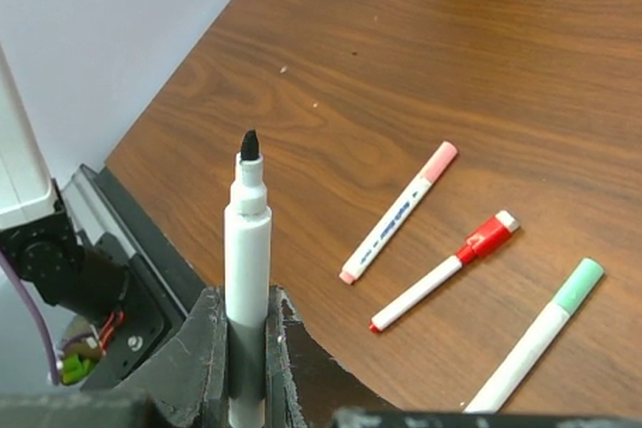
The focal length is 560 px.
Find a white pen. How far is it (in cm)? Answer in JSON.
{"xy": [247, 217], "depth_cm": 10.8}
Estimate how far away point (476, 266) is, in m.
0.344
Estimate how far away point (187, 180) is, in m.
0.611
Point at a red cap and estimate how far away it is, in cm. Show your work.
Location: (503, 224)
Opposite edges: (460, 261), (512, 217)
Apparent size = sqrt((512 - 460)**2 + (261 - 217)**2) = 68 px
Real size ~ 4.0 cm
Distance from the camera = focal length * real size / apparent size = 560 * 4.0 / 68 = 32.9 cm
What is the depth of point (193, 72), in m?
0.728
